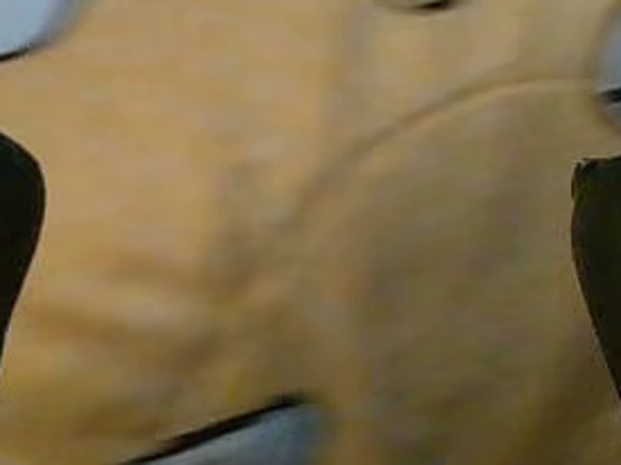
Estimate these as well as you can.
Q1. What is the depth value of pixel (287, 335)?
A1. Somewhere near 0.344 meters.

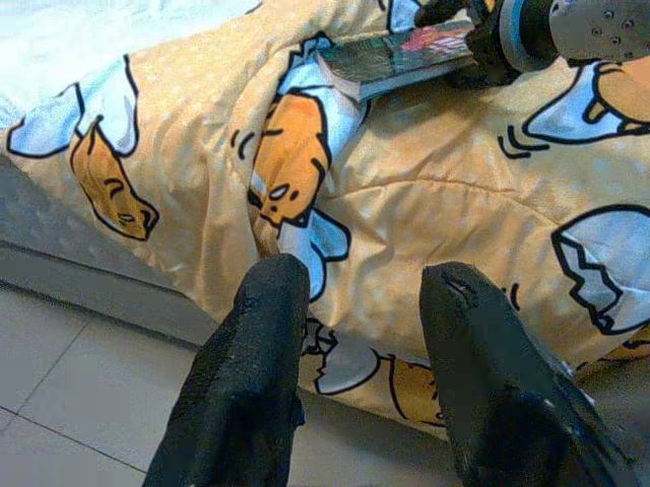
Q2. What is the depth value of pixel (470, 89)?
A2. Somewhere near 0.440 meters.

